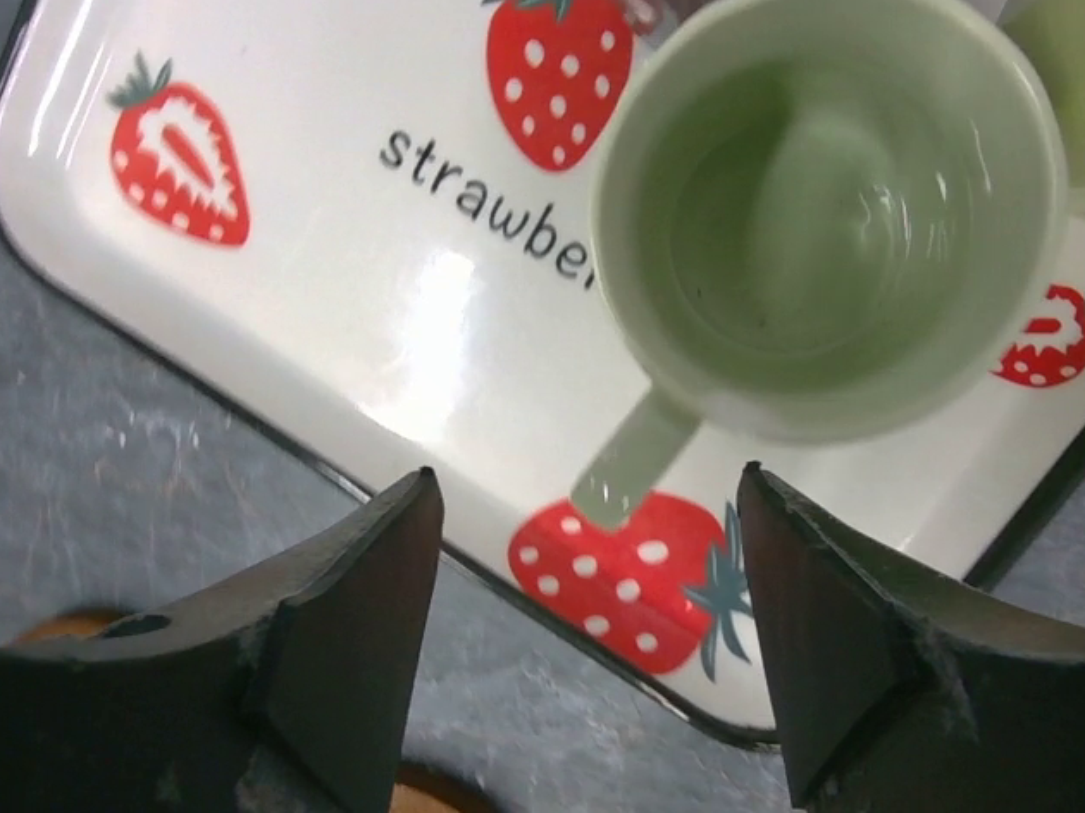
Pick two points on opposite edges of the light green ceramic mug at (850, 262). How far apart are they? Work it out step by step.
Real size ≈ 8.4 cm
Opposite edges: (595, 244), (1045, 276)
Size in the image = sqrt((1045 - 595)^2 + (276 - 244)^2) = 451 px
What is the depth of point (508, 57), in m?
0.231
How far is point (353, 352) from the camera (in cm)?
25.4
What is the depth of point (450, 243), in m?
0.243
